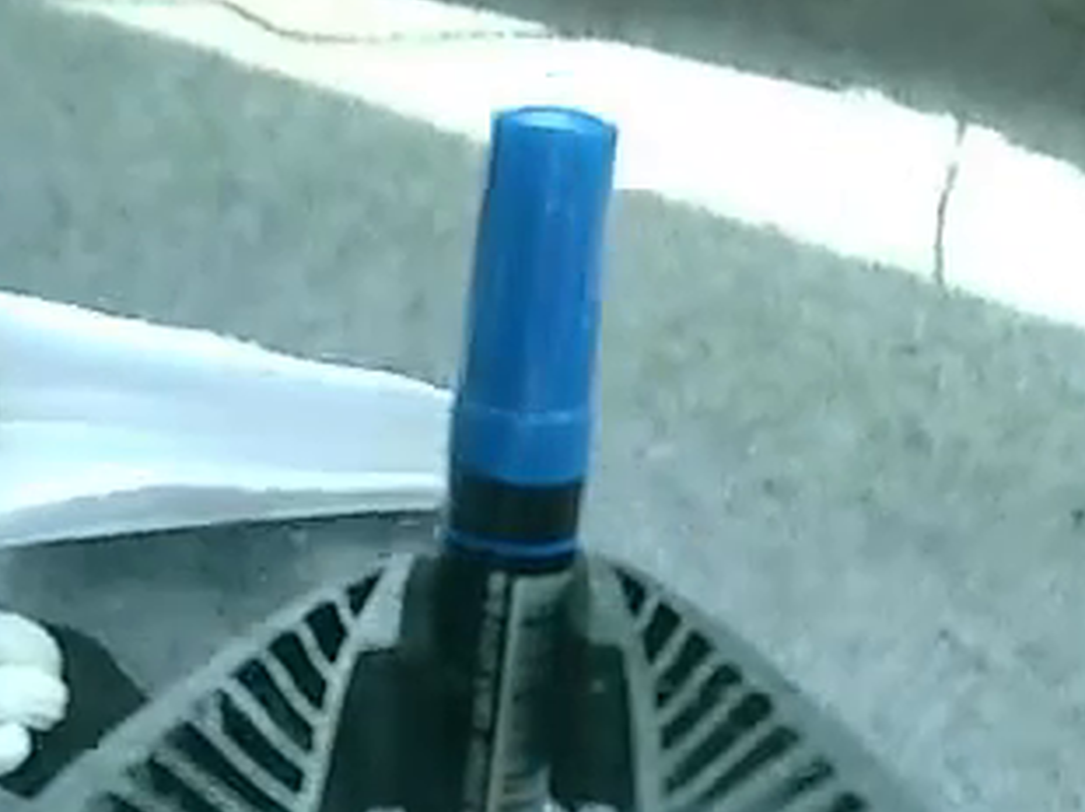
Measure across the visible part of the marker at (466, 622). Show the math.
Actual size ≈ 1.2 cm
Edge pixels: (409, 616), (555, 633)
Apparent size = √((555 - 409)² + (633 - 616)²) = 147 px
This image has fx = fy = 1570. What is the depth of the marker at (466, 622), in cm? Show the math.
Distance = focal length · actual size / apparent size = 1570 · 1.2 / 147 = 12.8 cm
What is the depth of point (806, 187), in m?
0.398
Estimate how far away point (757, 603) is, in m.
0.336
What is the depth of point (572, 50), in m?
0.435
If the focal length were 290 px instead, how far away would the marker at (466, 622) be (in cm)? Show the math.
Distance = focal length · actual size / apparent size = 290 · 1.2 / 147 = 2.4 cm
